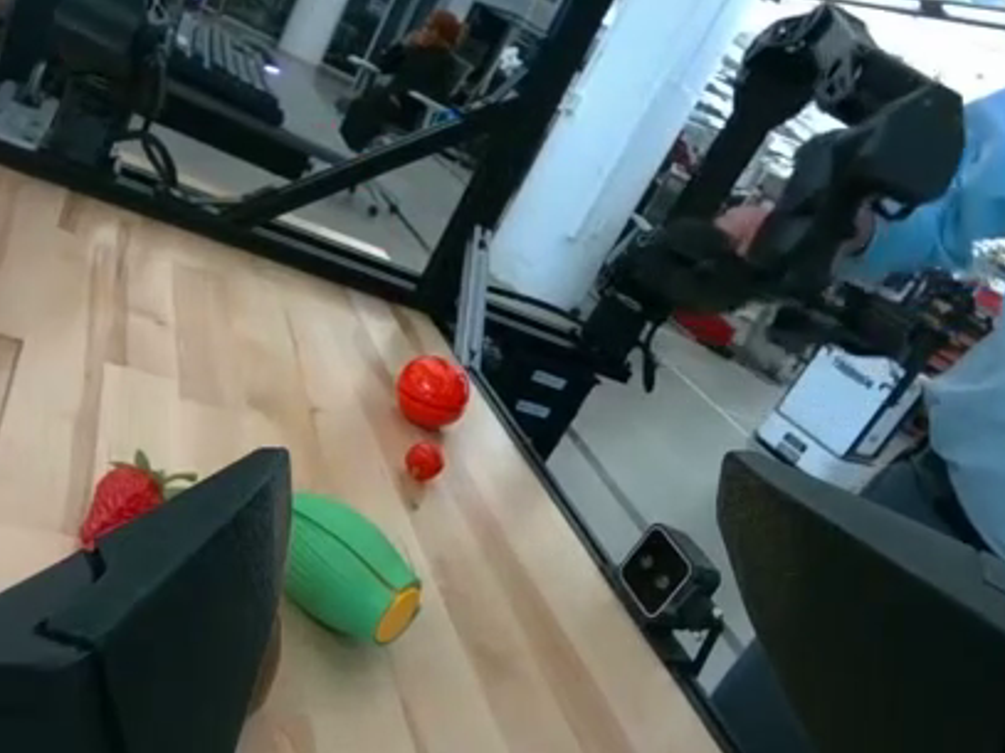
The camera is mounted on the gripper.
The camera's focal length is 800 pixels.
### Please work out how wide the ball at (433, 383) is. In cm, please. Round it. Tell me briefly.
The estimated width of the ball at (433, 383) is 5 cm.

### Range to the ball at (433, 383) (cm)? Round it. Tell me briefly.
Measured from the camera, the ball at (433, 383) is 59 cm away.

